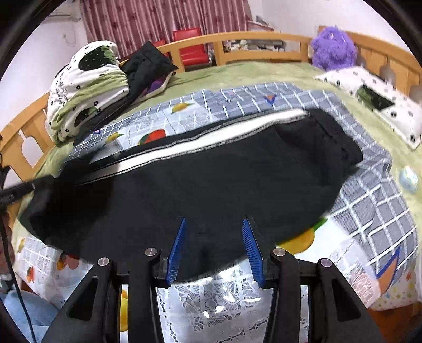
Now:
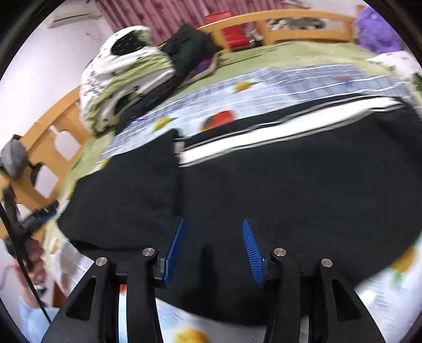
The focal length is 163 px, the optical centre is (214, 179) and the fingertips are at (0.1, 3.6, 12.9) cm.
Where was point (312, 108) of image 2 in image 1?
[223, 125]
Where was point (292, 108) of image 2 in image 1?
[208, 126]
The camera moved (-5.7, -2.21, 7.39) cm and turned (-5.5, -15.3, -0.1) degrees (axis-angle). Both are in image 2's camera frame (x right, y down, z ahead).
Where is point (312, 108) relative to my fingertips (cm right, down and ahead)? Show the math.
In image 1: (223, 125)
Lens distortion: too large to triangulate
Depth by eye: about 20.3 cm
Right of the camera: about 15.4 cm
Down from the camera: about -11.2 cm
From the fingertips = (right, down, depth) - fingertips = (15.4, -11.2, 20.3) - (0.1, 3.6, 12.9) = (15.3, -14.8, 7.4) cm
Would the fingertips close on that exact spot? no
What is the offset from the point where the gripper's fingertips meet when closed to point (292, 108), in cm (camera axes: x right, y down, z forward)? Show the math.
In image 1: (208, 126)
Lens distortion: too large to triangulate
Depth by eye: about 22.4 cm
Right of the camera: about 12.7 cm
Down from the camera: about -11.6 cm
From the fingertips = (right, down, depth) - fingertips = (12.7, -11.6, 22.4) - (0.1, 3.6, 12.9) = (12.6, -15.2, 9.5) cm
Would the fingertips close on that exact spot? no
